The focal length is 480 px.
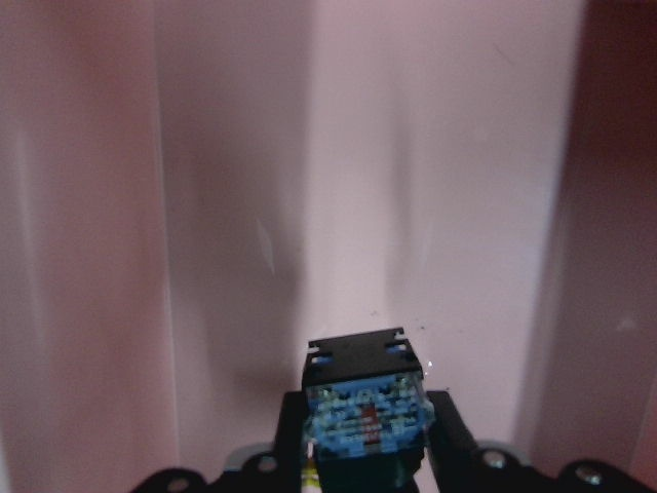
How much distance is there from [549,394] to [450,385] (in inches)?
1.81

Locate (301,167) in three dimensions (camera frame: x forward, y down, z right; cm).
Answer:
(18.6, -3.1, -1.1)

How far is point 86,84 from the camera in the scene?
0.443ft

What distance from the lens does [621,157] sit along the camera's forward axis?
7.29 inches

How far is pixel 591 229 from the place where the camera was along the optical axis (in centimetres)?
19.3

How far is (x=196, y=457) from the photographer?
0.731 ft

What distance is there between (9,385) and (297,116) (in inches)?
4.90

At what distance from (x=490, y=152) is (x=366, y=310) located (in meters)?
0.080

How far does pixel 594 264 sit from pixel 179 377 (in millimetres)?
184

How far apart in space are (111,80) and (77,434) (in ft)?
0.357

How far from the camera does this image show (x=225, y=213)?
19.1cm

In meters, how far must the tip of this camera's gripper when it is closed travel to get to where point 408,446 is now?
0.033

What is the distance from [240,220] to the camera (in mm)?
191

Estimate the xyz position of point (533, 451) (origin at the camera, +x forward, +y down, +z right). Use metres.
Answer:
(0.223, 0.095, 0.095)

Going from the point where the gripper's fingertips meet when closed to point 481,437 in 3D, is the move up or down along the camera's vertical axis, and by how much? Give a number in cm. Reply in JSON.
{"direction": "down", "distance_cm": 2.9}

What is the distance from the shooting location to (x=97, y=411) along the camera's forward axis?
6.04 inches

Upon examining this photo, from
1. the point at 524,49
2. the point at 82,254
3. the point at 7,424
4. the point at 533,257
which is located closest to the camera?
the point at 7,424

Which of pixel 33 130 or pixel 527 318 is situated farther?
pixel 527 318

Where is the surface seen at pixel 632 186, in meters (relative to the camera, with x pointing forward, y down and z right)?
(0.188, -0.025, 0.120)

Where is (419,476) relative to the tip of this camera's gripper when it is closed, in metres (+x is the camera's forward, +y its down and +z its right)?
(0.013, 0.025, 0.020)

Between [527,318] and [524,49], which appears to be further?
[527,318]

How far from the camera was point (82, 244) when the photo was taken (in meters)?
0.138

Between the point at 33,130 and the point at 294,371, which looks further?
the point at 294,371

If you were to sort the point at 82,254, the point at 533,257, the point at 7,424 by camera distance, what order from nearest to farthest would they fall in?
the point at 7,424, the point at 82,254, the point at 533,257

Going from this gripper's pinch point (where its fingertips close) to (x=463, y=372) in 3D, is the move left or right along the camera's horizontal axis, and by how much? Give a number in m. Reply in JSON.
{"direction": "right", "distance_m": 0.047}

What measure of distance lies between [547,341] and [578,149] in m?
0.082

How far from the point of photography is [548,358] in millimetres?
209
